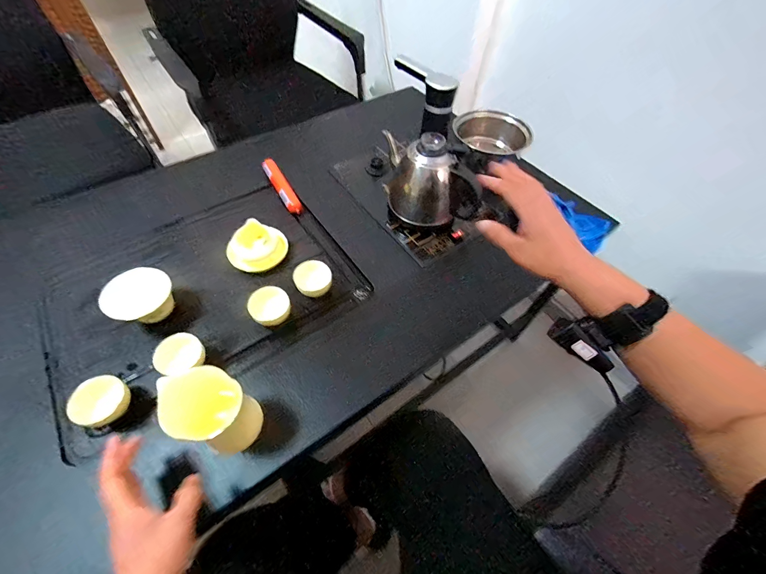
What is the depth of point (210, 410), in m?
0.36
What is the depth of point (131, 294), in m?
0.48
